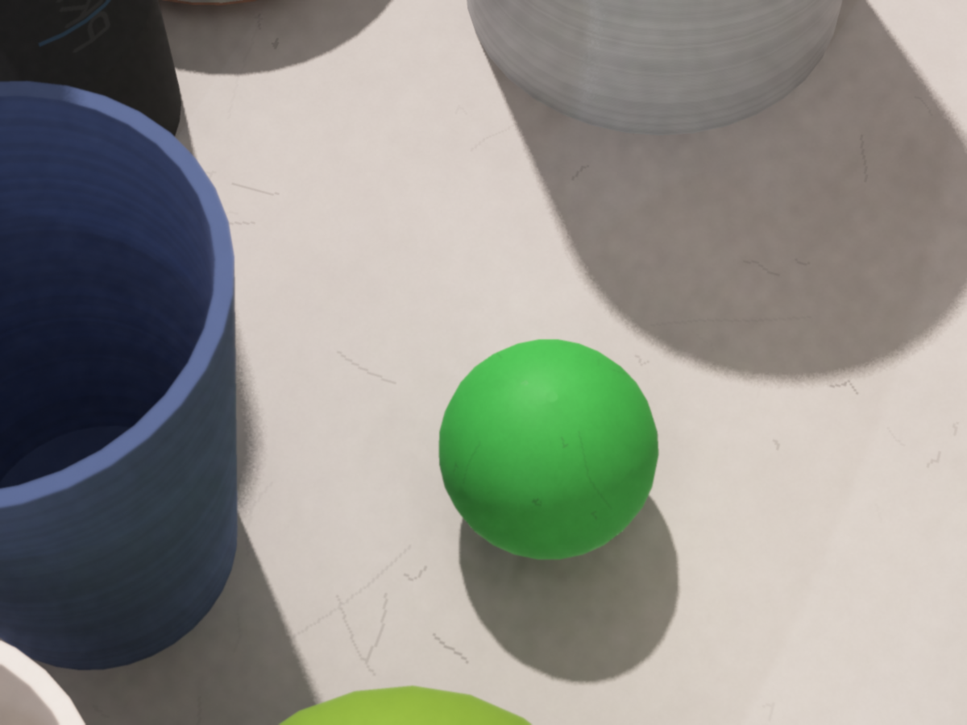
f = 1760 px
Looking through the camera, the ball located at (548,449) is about 32.2 centimeters away.
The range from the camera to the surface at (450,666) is 34.4 centimeters.
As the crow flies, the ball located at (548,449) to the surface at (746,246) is 9.4 centimeters.
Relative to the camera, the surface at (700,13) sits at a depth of 37.0 centimeters.
